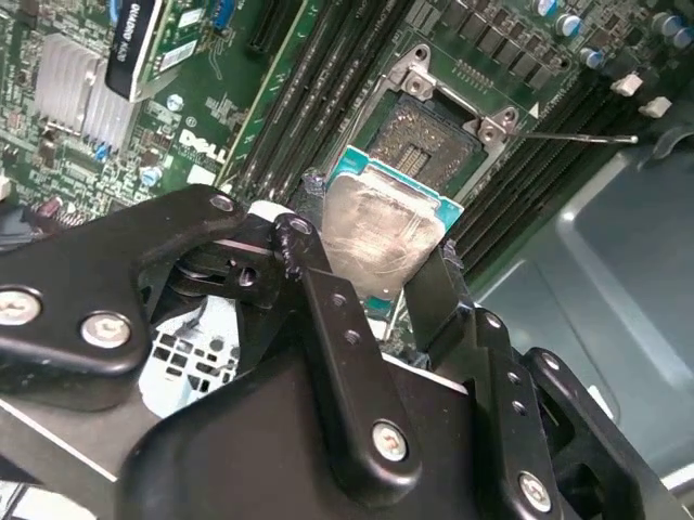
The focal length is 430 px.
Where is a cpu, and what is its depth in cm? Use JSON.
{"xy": [385, 233], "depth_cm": 14.4}
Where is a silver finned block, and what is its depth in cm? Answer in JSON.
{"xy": [71, 87], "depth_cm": 20.4}
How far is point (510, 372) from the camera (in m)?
0.095
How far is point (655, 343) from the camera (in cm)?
17.1
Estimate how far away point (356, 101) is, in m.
0.215
